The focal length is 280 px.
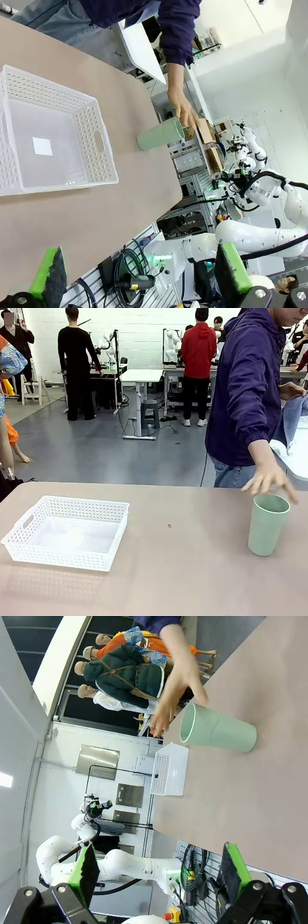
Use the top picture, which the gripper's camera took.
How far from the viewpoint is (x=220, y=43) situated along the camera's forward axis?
170.11 inches

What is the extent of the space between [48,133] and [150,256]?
729 mm

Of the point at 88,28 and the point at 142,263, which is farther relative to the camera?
the point at 88,28

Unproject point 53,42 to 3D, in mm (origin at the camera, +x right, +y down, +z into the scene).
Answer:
(-265, -305, 678)

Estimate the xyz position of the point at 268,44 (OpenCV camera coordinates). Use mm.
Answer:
(1882, -1776, 4039)

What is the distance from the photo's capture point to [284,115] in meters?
4.49

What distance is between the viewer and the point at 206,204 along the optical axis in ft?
8.70

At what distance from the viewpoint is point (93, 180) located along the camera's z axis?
2.070 feet

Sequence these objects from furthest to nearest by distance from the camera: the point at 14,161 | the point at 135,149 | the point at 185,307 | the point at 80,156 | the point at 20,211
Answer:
1. the point at 185,307
2. the point at 135,149
3. the point at 80,156
4. the point at 20,211
5. the point at 14,161

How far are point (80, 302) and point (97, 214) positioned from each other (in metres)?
0.26

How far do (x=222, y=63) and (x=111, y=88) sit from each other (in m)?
3.90

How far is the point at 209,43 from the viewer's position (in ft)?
14.34

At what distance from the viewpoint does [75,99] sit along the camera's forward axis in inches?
23.91

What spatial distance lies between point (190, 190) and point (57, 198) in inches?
88.56

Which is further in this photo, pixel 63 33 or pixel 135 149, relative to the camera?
pixel 63 33

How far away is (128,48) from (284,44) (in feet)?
12.04

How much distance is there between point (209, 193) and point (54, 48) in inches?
89.97

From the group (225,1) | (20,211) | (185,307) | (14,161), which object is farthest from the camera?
(225,1)

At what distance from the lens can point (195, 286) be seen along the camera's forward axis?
2.40m

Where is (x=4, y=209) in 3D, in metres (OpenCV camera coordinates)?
(-0.235, 0.087, 0.391)

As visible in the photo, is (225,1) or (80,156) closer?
(80,156)

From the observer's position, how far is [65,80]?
0.68 metres

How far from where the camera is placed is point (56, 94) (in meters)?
0.55
